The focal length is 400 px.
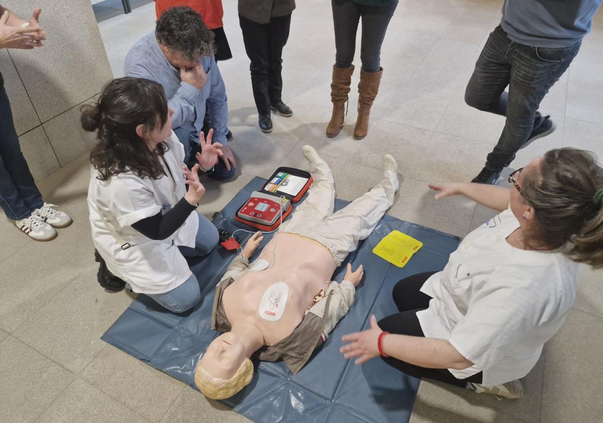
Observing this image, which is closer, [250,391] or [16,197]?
[250,391]

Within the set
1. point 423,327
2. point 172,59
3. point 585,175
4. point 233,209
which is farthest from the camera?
point 233,209

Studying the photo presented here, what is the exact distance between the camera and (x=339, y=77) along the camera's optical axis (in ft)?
9.09

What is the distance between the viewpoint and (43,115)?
2520 millimetres

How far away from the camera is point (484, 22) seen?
15.3 ft

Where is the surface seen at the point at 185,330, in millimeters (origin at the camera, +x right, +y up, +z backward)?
(-532, -546, -1849)

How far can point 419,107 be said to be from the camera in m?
3.32

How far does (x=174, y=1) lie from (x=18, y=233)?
1.61m

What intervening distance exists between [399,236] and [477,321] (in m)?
1.12

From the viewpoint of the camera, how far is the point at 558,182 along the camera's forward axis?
1.01 meters

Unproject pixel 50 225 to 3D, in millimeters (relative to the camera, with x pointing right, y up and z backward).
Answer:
(-1447, -80, -2324)

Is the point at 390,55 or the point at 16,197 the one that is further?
the point at 390,55

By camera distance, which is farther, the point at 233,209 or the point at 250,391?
the point at 233,209

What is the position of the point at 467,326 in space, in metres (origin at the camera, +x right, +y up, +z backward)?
(0.46, -0.32, -1.11)

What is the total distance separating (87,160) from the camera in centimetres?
283

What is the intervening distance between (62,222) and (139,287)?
92cm

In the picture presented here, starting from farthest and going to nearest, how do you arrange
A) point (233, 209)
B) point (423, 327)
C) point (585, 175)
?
point (233, 209) > point (423, 327) > point (585, 175)

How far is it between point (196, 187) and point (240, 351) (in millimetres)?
645

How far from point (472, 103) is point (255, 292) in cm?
165

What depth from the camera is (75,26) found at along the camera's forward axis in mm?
2498

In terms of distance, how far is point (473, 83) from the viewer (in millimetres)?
2240

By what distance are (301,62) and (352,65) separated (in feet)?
4.54

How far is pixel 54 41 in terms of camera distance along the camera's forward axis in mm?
2426
